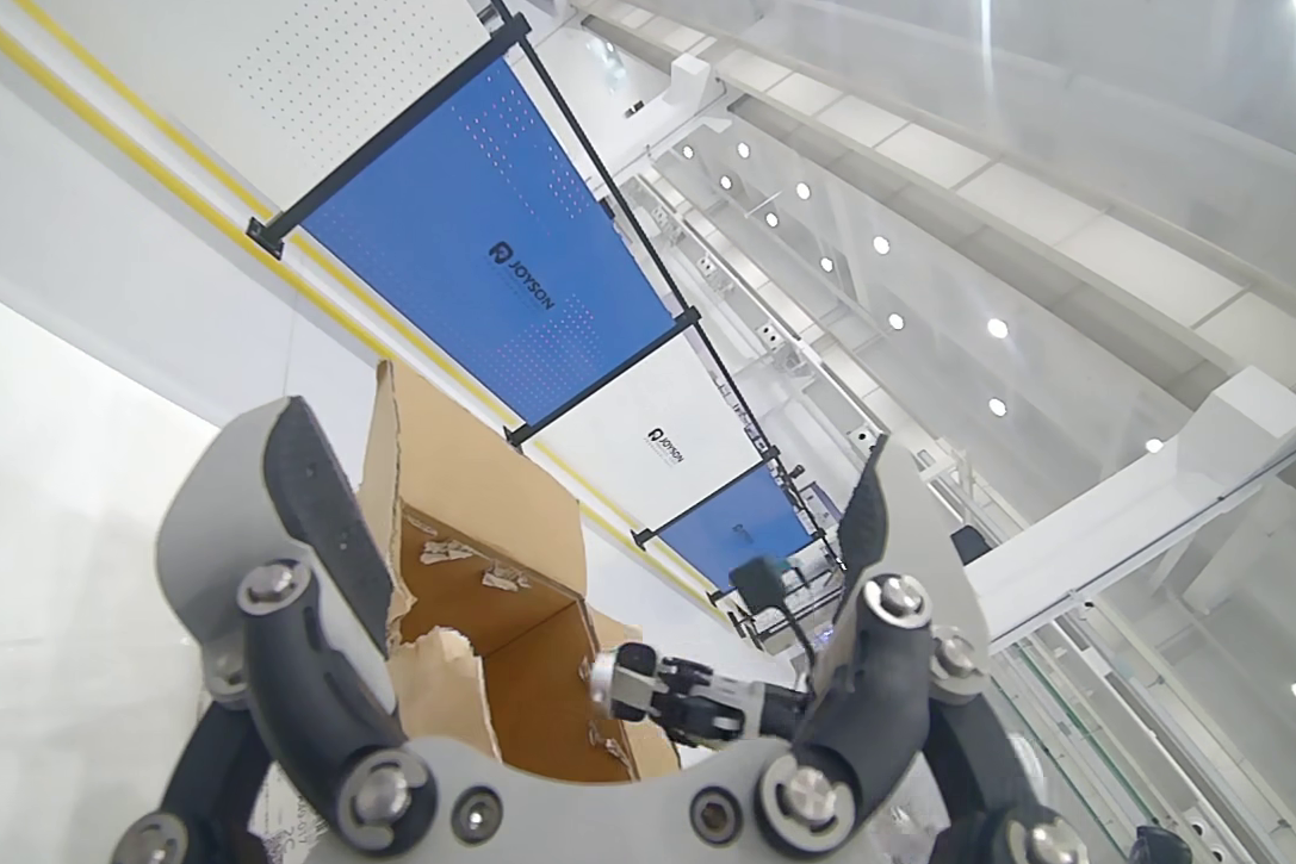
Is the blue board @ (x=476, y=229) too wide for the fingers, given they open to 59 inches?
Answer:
nope
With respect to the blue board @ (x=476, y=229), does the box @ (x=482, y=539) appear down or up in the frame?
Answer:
down
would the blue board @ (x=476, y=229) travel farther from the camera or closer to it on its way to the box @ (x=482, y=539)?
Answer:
closer
